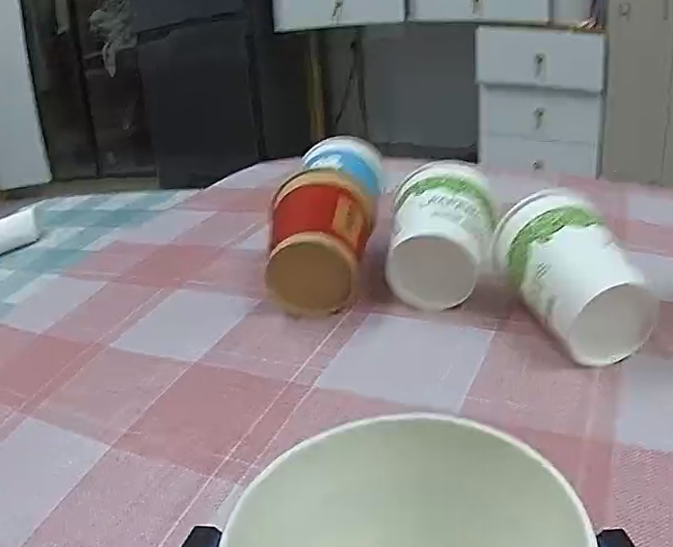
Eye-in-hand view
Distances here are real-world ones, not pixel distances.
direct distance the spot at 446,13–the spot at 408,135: 0.83 metres
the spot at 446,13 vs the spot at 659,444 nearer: the spot at 659,444
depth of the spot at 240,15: 2.11 metres
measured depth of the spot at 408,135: 2.62 metres
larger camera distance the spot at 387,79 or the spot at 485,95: the spot at 387,79
